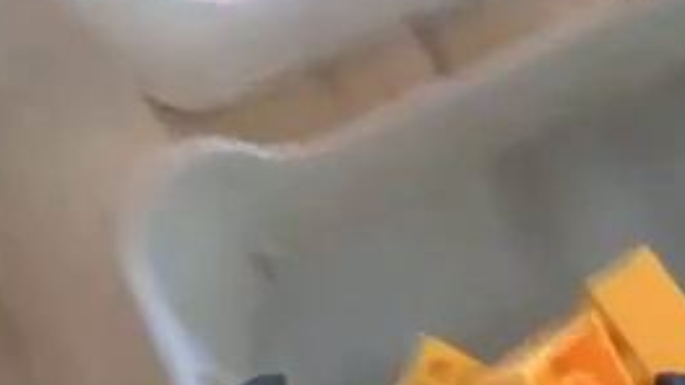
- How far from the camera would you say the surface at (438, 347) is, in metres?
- Close to 0.219 metres.
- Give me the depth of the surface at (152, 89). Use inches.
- Estimated at 10.5 inches.
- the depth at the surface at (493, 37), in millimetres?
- Estimated at 275 millimetres.
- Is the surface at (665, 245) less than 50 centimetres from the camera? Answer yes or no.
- Yes
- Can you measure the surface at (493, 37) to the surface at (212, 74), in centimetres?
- 9.1 centimetres or so.
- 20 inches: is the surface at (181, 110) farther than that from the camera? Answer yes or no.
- No
